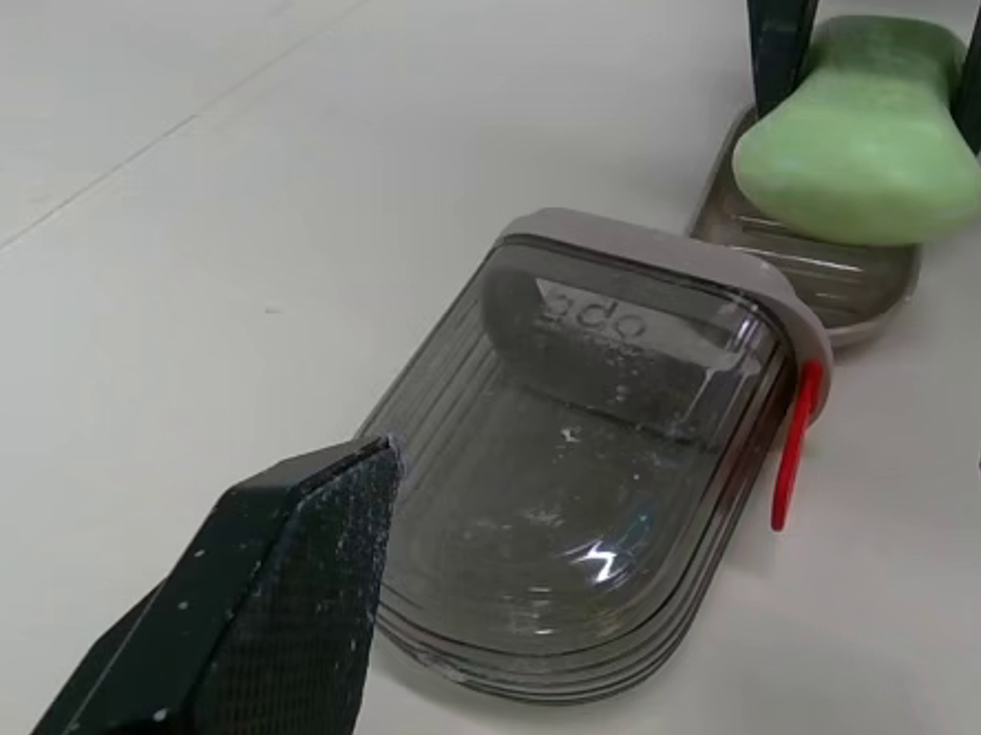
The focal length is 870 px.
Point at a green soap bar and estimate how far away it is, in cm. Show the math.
Pixel: (862, 160)
Edges: (752, 130), (955, 130)
Size in the image = 955 - 752 = 203 px
Physical size ≈ 4.6 cm
Depth = focal length · physical size / size in the image = 870 · 4.6 / 203 = 19.7 cm
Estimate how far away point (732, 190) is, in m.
0.22
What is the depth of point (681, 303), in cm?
16.1
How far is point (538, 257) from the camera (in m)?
0.17
